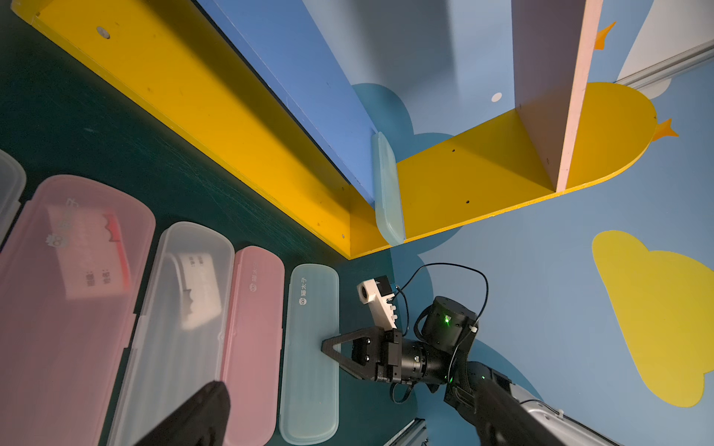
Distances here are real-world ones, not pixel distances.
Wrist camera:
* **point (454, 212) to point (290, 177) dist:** 31.0 cm
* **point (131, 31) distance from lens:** 26.8 cm
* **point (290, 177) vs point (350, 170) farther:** point (290, 177)
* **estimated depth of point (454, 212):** 47.3 cm
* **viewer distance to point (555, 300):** 64.3 cm
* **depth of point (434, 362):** 36.4 cm
